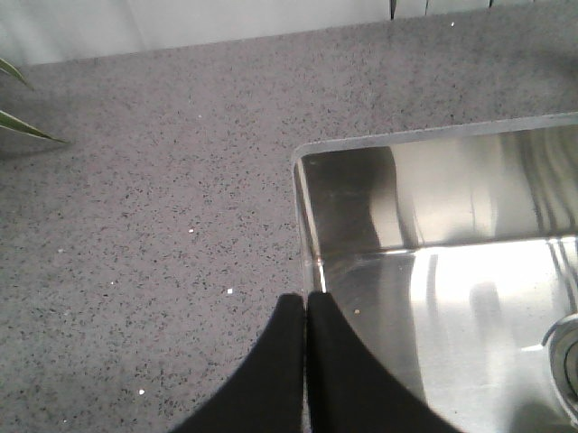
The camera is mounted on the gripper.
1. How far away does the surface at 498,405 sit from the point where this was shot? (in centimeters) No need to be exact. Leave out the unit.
41
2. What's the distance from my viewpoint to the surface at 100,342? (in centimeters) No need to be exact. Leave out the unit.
31
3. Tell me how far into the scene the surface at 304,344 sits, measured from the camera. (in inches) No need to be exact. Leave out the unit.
4
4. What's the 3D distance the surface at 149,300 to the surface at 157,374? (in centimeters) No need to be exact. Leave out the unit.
5
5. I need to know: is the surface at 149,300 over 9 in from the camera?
yes
